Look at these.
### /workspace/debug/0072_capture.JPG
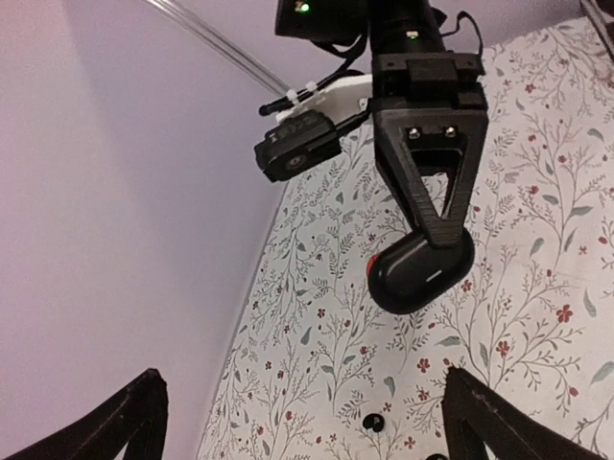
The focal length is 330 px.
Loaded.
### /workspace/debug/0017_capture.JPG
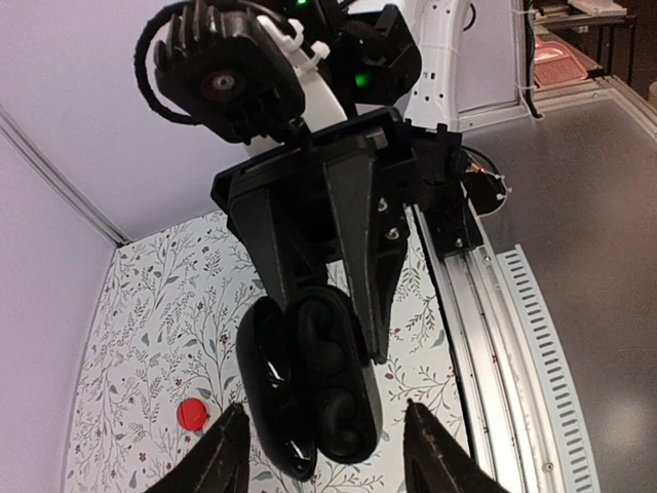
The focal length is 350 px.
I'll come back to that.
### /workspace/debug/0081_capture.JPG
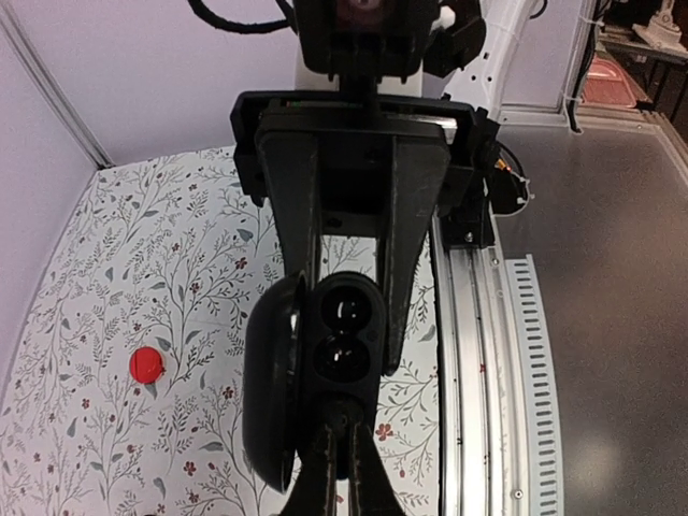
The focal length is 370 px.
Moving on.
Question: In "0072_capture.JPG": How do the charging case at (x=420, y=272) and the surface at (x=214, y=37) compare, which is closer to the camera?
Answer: charging case at (x=420, y=272)

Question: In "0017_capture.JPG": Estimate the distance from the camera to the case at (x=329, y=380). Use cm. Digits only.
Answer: 11.0

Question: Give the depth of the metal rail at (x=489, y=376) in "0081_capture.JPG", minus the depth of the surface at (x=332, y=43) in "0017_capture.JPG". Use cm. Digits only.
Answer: 16.8

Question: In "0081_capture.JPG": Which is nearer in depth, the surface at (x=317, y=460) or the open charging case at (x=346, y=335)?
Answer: surface at (x=317, y=460)

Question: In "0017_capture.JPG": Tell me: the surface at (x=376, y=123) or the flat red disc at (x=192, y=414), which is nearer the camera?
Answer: surface at (x=376, y=123)

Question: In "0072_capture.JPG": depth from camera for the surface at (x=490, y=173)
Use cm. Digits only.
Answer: 38.3

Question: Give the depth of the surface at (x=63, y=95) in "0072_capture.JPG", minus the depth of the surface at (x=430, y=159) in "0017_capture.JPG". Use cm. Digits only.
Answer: 9.0

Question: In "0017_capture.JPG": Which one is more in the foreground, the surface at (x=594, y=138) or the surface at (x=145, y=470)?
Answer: surface at (x=145, y=470)

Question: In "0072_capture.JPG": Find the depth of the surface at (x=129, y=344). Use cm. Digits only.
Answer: 53.7

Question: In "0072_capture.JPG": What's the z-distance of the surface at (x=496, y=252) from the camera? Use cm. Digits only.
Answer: 33.4

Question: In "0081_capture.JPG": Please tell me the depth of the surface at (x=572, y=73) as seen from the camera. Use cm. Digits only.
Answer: 50.0

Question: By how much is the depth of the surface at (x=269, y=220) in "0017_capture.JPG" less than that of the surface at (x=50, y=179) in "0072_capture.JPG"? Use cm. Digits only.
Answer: 33.2

